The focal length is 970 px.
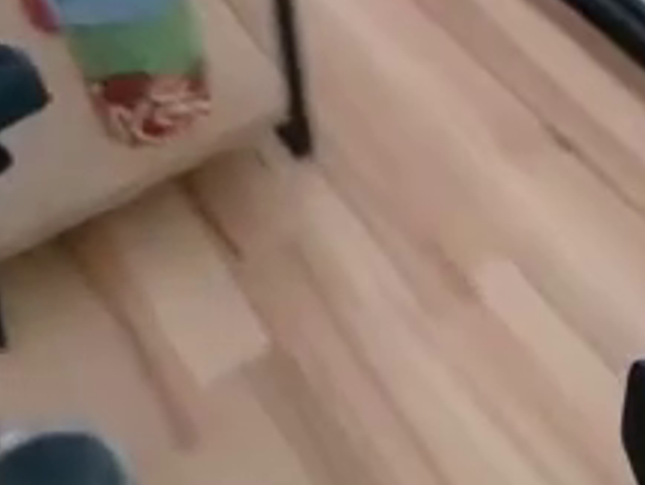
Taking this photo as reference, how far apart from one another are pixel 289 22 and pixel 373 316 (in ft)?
0.47

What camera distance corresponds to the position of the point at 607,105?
1.737ft

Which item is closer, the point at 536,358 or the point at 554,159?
the point at 536,358

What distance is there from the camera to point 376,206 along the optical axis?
506mm

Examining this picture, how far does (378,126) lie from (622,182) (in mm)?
129

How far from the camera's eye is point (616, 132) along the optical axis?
1.702 ft

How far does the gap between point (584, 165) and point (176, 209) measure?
0.21 m

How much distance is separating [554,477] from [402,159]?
18.4 centimetres

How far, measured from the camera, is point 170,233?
0.51 m

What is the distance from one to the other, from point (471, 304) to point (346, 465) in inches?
3.92

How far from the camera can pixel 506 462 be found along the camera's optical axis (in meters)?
0.42

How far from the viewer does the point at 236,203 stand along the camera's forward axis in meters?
0.51

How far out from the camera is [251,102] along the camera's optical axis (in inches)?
19.24

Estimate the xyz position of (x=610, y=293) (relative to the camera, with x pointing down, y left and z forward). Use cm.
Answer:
(2.4, -13.3, 46.6)

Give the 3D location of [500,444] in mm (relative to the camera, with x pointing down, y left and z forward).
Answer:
(88, -76, 429)

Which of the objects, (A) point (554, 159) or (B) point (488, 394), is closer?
(B) point (488, 394)

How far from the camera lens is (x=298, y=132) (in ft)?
1.68

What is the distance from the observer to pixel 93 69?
440 millimetres

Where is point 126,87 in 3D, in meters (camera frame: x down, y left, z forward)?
(-0.073, 0.093, 0.446)

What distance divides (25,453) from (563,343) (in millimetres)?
247
